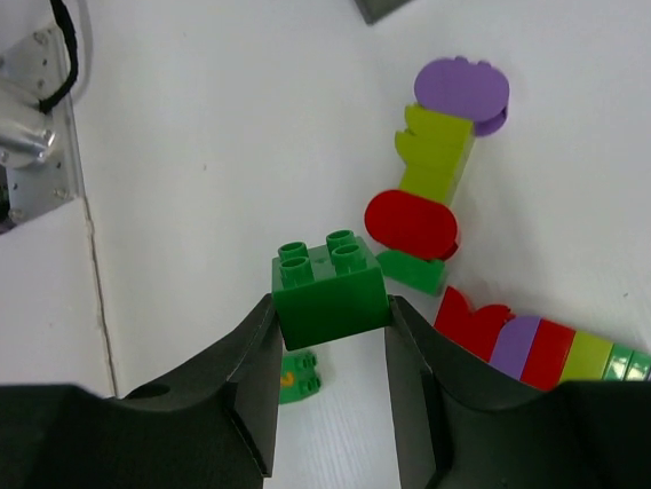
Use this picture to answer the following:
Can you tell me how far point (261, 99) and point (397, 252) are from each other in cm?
18.8

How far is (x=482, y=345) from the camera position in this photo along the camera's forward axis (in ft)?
0.88

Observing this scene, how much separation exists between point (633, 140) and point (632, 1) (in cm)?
9.7

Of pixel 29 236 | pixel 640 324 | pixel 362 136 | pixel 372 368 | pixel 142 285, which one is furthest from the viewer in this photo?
pixel 29 236

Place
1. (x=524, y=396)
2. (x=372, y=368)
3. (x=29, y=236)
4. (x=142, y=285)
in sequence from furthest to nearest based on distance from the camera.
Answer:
(x=29, y=236), (x=142, y=285), (x=372, y=368), (x=524, y=396)

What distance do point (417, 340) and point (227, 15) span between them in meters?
0.40

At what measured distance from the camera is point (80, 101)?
0.47 metres

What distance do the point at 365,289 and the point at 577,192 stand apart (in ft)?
0.75

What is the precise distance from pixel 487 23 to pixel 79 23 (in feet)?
1.37

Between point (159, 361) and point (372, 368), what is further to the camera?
point (159, 361)

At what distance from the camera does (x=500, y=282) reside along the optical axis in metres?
0.30

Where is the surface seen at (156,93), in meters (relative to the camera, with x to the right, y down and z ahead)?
(-0.160, -0.143, 0.430)

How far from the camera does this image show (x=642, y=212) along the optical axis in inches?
10.76

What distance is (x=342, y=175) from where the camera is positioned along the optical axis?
0.35 metres

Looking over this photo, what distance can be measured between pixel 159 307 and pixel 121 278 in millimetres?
51

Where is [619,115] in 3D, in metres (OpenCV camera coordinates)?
(0.193, -0.085, 0.285)

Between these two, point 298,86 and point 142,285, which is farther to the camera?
point 142,285

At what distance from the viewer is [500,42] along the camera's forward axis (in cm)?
31.9

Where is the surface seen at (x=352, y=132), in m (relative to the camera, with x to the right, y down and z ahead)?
(0.022, -0.088, 0.352)

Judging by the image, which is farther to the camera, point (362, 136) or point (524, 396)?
point (362, 136)

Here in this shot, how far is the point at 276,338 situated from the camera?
0.404ft

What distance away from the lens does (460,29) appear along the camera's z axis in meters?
0.33

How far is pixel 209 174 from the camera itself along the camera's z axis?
0.40 meters
